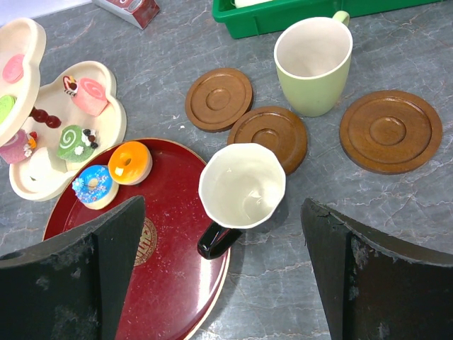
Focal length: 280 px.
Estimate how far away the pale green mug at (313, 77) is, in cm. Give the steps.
Real size ≈ 11.6 cm
Edge pixels: (313, 18), (313, 116)
Size in the image = 116 - 18 = 98 px
Distance = focal length * real size / size in the image = 280 * 11.6 / 98 = 33.1 cm
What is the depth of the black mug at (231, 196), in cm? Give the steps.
Real size ≈ 7.7 cm
Edge pixels: (206, 164), (254, 226)
Size in the image = sqrt((254 - 206)^2 + (226 - 164)^2) = 78 px
Distance = focal length * real size / size in the image = 280 * 7.7 / 78 = 27.6 cm
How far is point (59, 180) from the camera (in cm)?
46.5
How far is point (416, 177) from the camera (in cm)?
31.7
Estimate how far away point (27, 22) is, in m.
0.40
